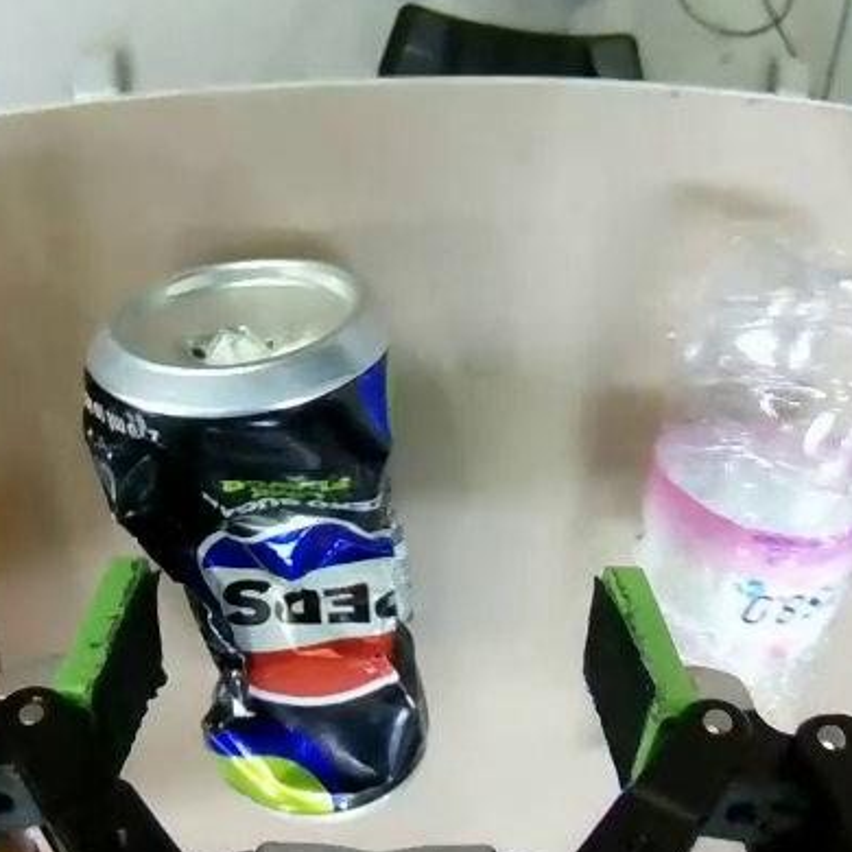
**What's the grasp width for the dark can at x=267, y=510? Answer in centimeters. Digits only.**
4.6

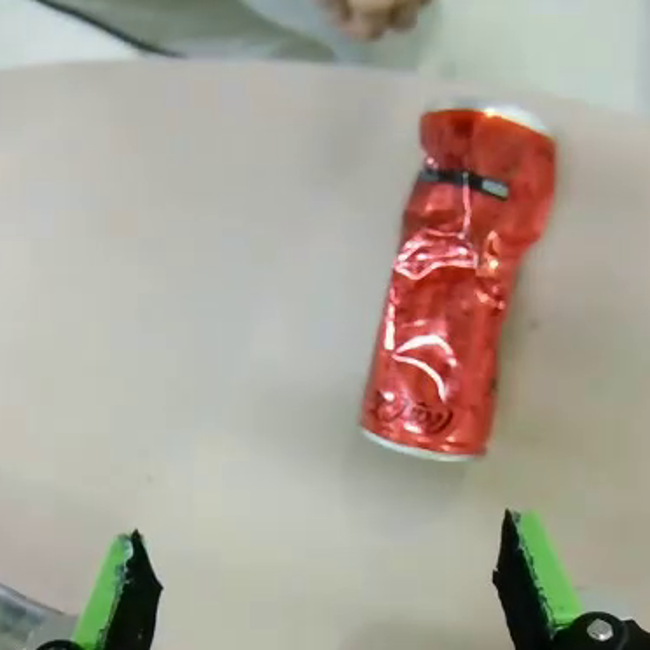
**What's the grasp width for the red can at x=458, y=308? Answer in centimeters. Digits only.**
4.4

